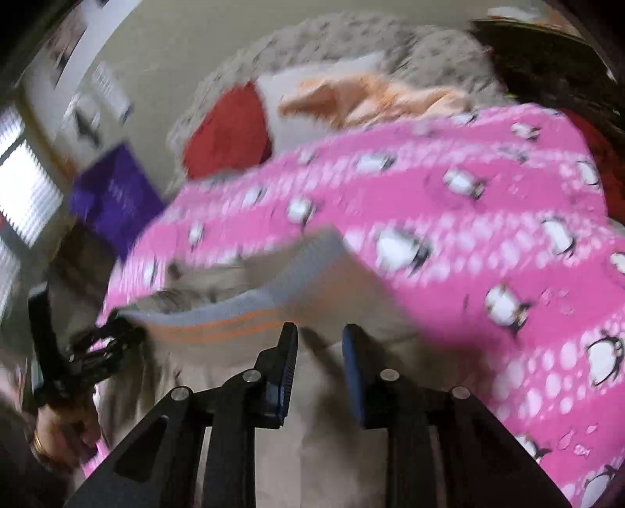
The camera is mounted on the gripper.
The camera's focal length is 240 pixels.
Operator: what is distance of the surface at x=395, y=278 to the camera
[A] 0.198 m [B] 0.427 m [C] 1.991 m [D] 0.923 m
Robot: [A]
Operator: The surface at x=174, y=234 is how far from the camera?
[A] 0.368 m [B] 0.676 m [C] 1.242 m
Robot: [A]
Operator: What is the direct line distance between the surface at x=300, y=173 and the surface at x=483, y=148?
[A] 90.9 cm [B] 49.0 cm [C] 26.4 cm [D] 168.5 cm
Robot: [C]
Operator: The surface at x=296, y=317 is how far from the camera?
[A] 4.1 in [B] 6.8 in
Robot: [B]
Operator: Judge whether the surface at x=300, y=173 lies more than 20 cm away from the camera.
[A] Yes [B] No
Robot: [A]
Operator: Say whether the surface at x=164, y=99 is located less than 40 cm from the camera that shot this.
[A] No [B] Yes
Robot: [A]
